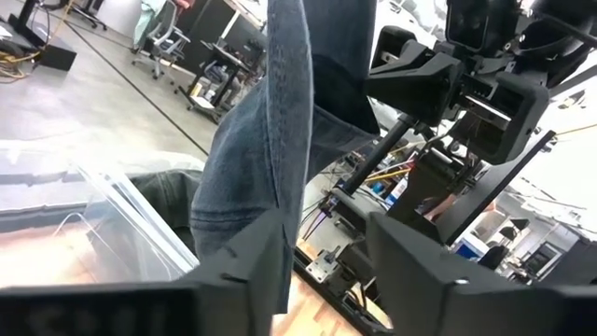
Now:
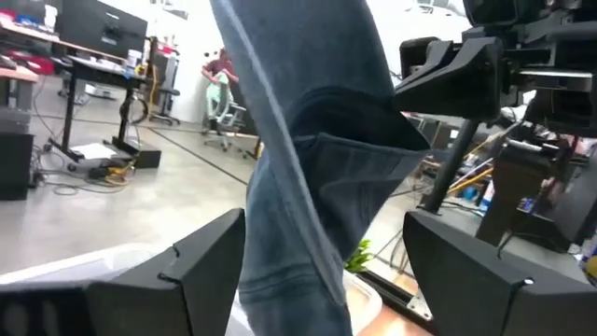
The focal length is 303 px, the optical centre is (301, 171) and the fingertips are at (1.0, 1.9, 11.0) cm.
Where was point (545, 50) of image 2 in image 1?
[489, 86]
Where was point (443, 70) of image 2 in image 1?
[412, 72]
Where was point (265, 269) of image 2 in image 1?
[229, 205]
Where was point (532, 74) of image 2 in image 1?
[473, 101]
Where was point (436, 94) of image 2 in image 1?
[399, 91]
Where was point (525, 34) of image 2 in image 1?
[481, 65]
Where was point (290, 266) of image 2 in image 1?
[253, 208]
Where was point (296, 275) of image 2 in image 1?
[253, 216]
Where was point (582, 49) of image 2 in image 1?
[513, 97]
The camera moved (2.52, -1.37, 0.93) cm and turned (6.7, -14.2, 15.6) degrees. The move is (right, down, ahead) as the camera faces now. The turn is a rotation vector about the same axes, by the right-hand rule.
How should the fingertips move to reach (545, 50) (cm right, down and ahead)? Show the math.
In image 1: (489, 86)
Lens distortion: small
With the camera's turn undone = (489, 86) rotated by (-6.7, 14.2, -15.6) degrees = (570, 44)
Parallax in x = 570 − 545 = 25 px
Pixels from centre = 570 − 301 = 269 px
Depth = (focal length × move right − pixels from centre × move ahead) ÷ parallax = (303 × 2.52 − 269 × 0.93) ÷ 25 = (763.56 − 250.17) ÷ 25 = 513.39 ÷ 25 = 20.5 cm
Right of the camera ≈ 16.7 cm
Down from the camera ≈ -8.3 cm
Offset = (right, down, depth) − fingertips = (16.7, -8.3, 20.5) − (1.0, 1.9, 11.0) = (15.7, -10.2, 9.5) cm
Would the fingertips close on that exact spot? no
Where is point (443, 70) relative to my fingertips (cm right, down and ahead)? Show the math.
In image 1: (412, 72)
Lens distortion: small
With the camera's turn undone = (412, 72) rotated by (-6.7, 14.2, -15.6) degrees = (470, 62)
Parallax in x = 470 − 443 = 27 px
Pixels from centre = 470 − 301 = 169 px
Depth = (focal length × move right − pixels from centre × move ahead) ÷ parallax = (303 × 2.52 − 169 × 0.93) ÷ 27 = (763.56 − 157.17) ÷ 27 = 606.39 ÷ 27 = 22.5 cm
Right of the camera ≈ 10.7 cm
Down from the camera ≈ -7.6 cm
Offset = (right, down, depth) − fingertips = (10.7, -7.6, 22.5) − (1.0, 1.9, 11.0) = (9.7, -9.5, 11.5) cm
Would the fingertips close on that exact spot? no
